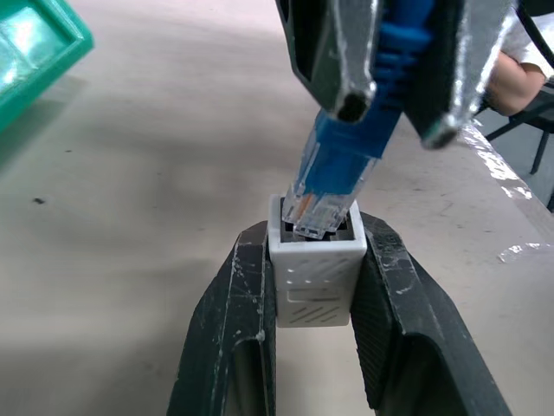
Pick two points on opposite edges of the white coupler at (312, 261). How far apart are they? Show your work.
Physical span ≈ 2.0 cm
Edges: (271, 261), (362, 261)
Span in the image = 362 - 271 = 91 px
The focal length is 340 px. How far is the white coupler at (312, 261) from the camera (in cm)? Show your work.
Distance from the camera = focal length × physical span / span in the image = 340 × 2.0 / 91 = 7.5 cm
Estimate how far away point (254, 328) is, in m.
0.060
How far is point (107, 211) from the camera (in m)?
0.123
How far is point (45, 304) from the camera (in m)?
0.095
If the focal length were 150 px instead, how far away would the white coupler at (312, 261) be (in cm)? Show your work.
Distance from the camera = focal length × physical span / span in the image = 150 × 2.0 / 91 = 3.3 cm
